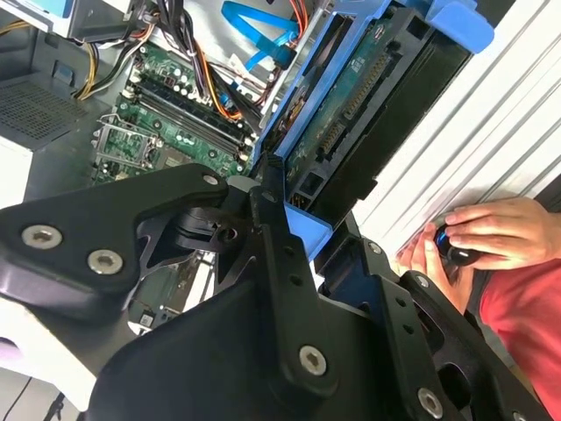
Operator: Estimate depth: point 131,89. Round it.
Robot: 39cm
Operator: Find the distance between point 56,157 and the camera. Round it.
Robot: 35cm
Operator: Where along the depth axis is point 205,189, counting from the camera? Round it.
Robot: 10cm
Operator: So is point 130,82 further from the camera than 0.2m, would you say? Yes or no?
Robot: Yes
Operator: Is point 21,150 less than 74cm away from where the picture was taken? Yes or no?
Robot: Yes
